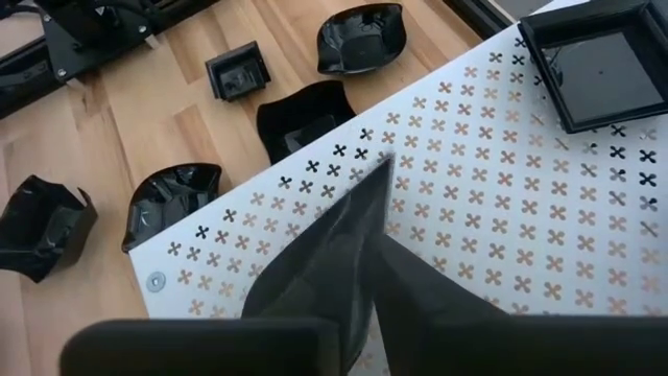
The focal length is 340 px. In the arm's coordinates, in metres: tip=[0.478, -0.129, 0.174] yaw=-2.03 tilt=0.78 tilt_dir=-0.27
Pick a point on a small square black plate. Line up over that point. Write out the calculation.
Small square black plate: at (237, 71)
Where the gripper would land: (372, 271)
Gap right in the picture ≈ -0.142 m
Gap up in the picture ≈ 0.235 m
Picture right, in the arm's axes = (cos(yaw), sin(yaw)) = (cos(-2.03), sin(-2.03)) = (-0.443, -0.896)
Picture up, in the arm's axes = (-sin(yaw), cos(yaw)) = (0.896, -0.443)
Move = gap right × picture right + gap up × picture up = -0.142 × (-0.443, -0.896) + 0.235 × (0.896, -0.443) = (0.273, 0.023) m
Target = tip + move = (0.478, -0.129) + (0.273, 0.023) = (0.751, -0.106) m
Length of the move = √(0.273² + 0.023²) = 0.274 m
Lined up before the move (within 0.02 m)? 0.274 ≥ 0.02, so no
